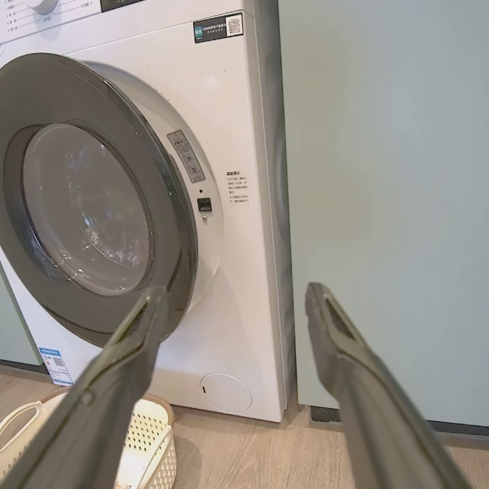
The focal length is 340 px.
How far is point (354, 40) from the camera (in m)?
0.396
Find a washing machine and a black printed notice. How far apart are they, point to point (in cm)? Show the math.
Washing machine: at (109, 85), depth ≈ 43.6 cm
Black printed notice: at (217, 28), depth ≈ 42.4 cm
Gap across the image ≈ 15.6 cm
Depth gap = 43.6 - 42.4 = 1.2 cm
Straight-line distance = √(gap across the image² + depth gap²) = √(15.6² + 1.2²) = 15.6 cm
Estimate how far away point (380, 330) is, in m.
0.534
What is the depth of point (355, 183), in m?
0.457
